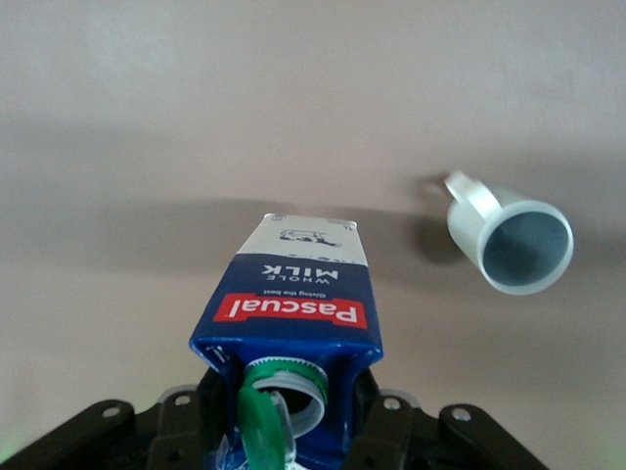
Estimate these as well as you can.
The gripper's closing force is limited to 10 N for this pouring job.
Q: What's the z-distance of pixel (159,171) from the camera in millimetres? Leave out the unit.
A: 407
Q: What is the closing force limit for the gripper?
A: The gripper's closing force is limited to 10 N.
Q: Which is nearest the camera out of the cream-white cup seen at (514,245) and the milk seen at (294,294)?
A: milk
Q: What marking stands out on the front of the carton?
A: It has a red label with the brand name Pascual in white letters.
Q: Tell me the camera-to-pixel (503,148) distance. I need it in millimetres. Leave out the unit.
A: 393
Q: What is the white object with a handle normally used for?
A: Drinking beverages
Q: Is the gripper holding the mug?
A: No, it isn't.
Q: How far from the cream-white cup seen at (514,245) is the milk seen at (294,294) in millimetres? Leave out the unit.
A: 324
